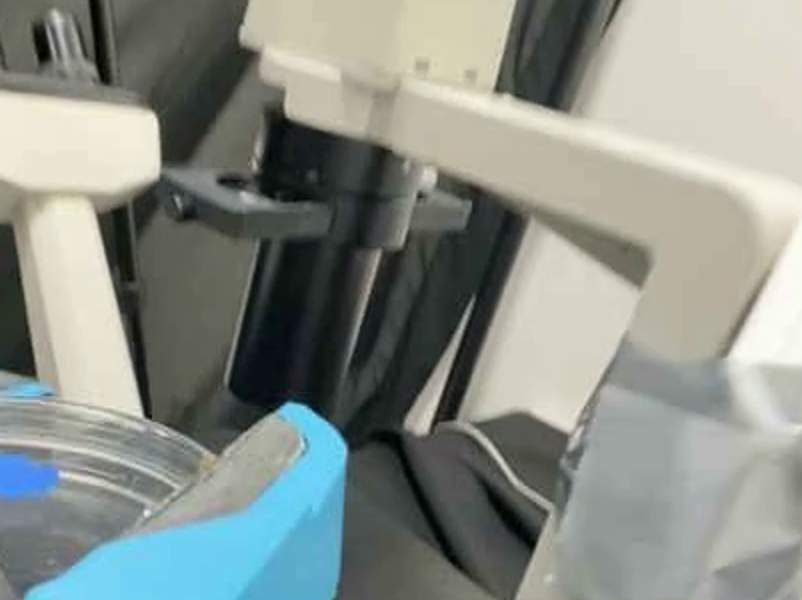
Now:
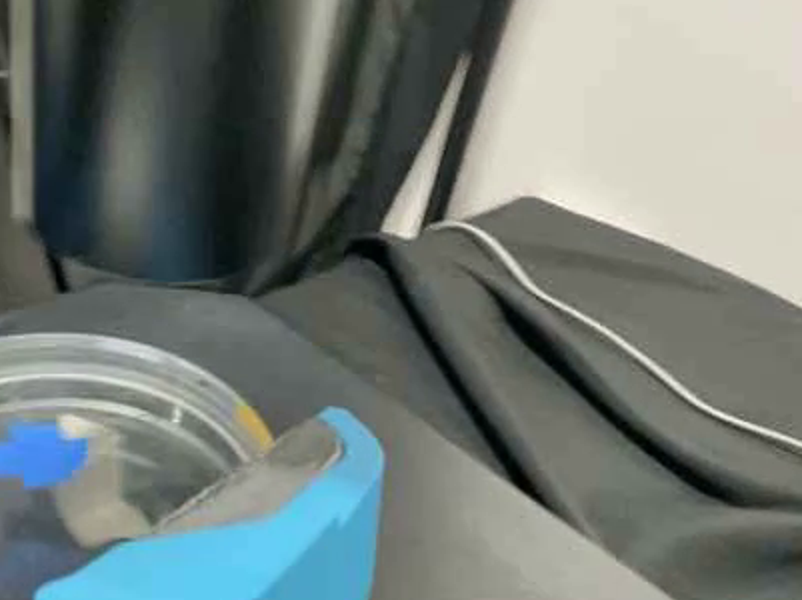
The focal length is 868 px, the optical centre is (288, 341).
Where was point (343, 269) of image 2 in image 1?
[365, 451]
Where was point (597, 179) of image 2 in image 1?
[576, 402]
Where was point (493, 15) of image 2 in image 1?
[498, 267]
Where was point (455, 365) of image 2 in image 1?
[446, 533]
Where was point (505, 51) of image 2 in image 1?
[506, 295]
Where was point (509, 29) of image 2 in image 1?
[510, 279]
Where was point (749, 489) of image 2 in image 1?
out of view
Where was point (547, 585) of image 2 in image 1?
out of view
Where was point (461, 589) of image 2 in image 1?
out of view
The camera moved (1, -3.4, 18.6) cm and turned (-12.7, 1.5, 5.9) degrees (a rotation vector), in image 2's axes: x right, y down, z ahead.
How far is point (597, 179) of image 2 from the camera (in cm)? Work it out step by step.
In image 1: (576, 402)
Lens distortion: small
Without the rotation = (576, 402) rotated by (12.7, -1.5, -5.9) degrees = (549, 180)
Disparity in x = 549 - 597 = -48 px
Pixels from centre = 549 - 288 = 261 px
Depth = (focal length · move right - pixels from centre · move ahead) / disparity = (868 · 1 - 261 · 18.6) / (-48) = (868 - 4854.6) / (-48) = -3986.6 / (-48) = 83.1 cm
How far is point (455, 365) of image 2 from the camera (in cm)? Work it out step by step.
In image 1: (446, 533)
Lens distortion: small
Without the rotation = (446, 533) rotated by (12.7, -1.5, -5.9) degrees = (428, 322)
Disparity in y = 322 - 365 = -43 px
Pixels from centre = 322 - 341 = -19 px
Depth = (focal length · move down - pixels from centre · move ahead) / disparity = (868 · (-3.4) - (-19) · 18.6) / (-43) = (-2951.2 - (-353.4)) / (-43) = -2597.8 / (-43) = 60.4 cm
